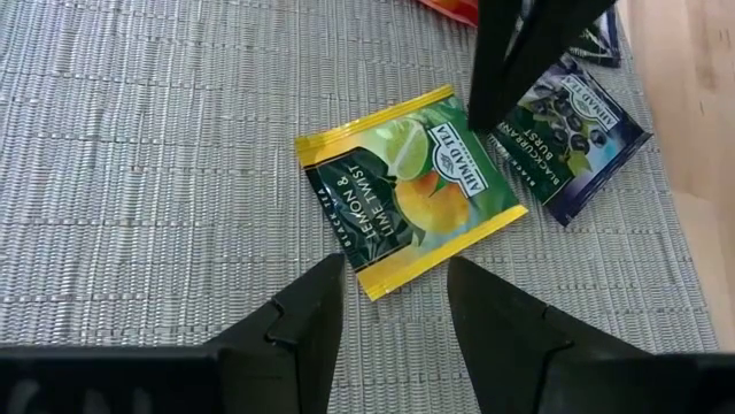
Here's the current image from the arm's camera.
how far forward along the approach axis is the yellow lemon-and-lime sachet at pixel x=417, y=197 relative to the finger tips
0.040 m

